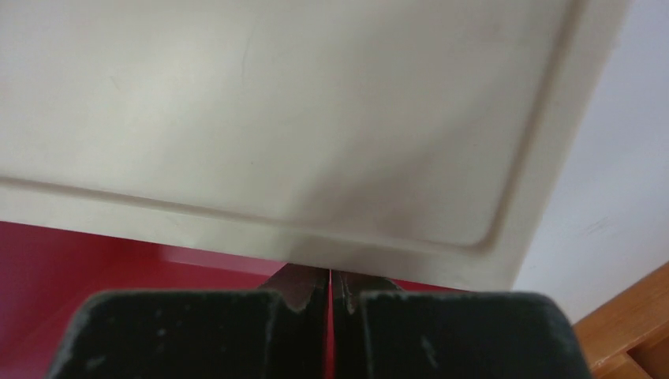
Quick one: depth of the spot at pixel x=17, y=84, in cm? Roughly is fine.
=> 7 centimetres
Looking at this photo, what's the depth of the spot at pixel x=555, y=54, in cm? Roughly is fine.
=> 7 centimetres
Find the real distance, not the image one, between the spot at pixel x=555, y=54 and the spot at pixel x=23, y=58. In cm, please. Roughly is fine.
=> 11 centimetres
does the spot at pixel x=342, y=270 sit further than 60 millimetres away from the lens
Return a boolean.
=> true
